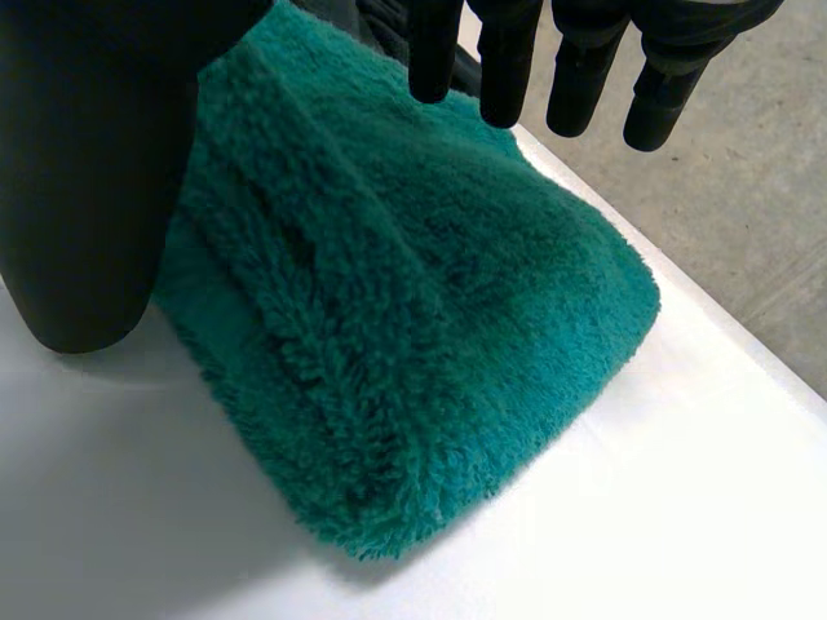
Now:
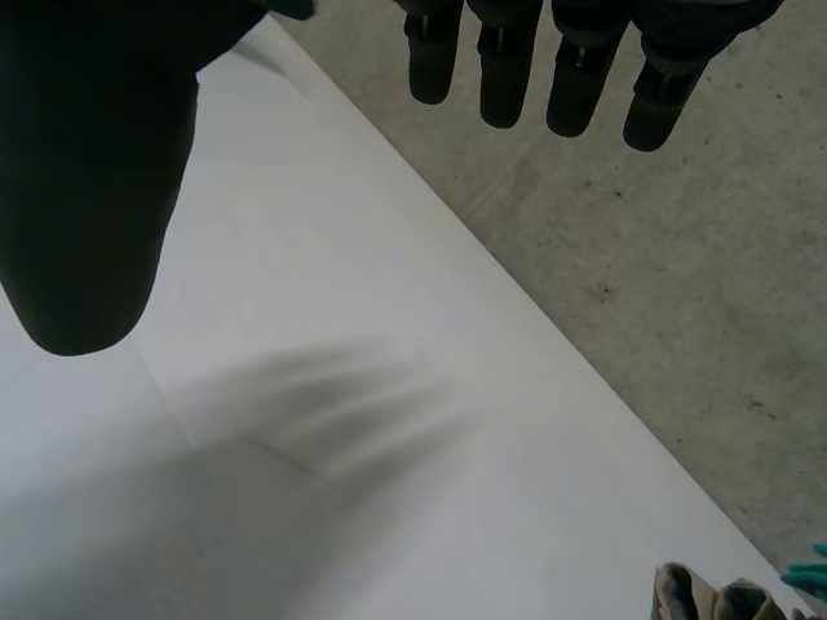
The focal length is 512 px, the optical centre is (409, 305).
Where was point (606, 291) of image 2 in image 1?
out of view
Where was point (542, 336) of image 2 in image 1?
out of view
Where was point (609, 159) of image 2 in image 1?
out of view
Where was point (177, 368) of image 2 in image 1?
out of view
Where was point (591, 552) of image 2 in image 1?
out of view
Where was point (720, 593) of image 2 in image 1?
out of view
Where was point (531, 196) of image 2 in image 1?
out of view
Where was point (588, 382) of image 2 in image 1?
out of view
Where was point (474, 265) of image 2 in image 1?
[802, 394]
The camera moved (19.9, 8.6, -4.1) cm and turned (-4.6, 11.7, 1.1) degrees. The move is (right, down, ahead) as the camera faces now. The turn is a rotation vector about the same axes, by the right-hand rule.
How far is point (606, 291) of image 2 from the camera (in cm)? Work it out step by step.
In image 1: out of view, so can't triangulate
Depth by eye ≈ 62.9 cm
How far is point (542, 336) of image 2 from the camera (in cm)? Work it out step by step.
In image 1: out of view, so can't triangulate
Depth by eye ≈ 58.6 cm
